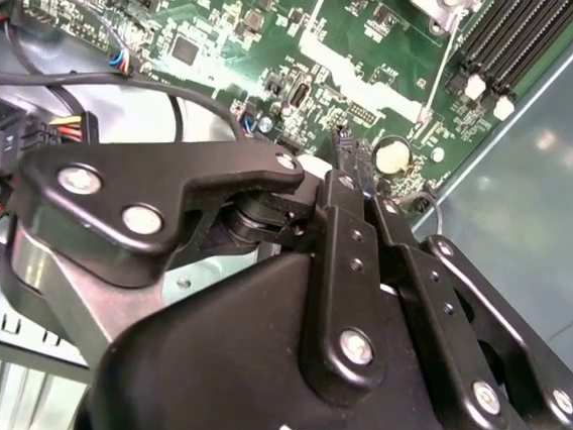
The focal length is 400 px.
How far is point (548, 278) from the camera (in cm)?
15.7
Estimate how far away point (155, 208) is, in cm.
7.7
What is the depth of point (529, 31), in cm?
19.2
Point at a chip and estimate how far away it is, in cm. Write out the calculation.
Location: (185, 50)
Opposite edges: (174, 45), (196, 56)
Apparent span = √((196 − 174)² + (56 − 45)²) = 25 px
Actual span ≈ 1.2 cm
Depth = focal length × actual span ÷ apparent span = 400 × 1.2 ÷ 25 = 19.2 cm
